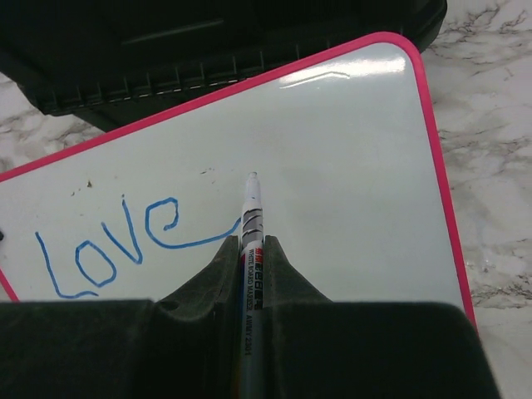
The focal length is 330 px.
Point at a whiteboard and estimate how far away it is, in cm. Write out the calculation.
Position in the image: (331, 129)
Edges: (34, 163), (443, 171)
Apparent size = sqrt((443 - 34)^2 + (171 - 163)^2) = 409 px
Real size: about 28.8 cm
Depth = focal length * real size / apparent size = 330 * 28.8 / 409 = 23.2 cm
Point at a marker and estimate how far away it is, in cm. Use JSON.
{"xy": [252, 234], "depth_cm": 13.5}
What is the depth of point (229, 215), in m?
0.232
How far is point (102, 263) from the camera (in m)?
0.251
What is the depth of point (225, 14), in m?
0.244
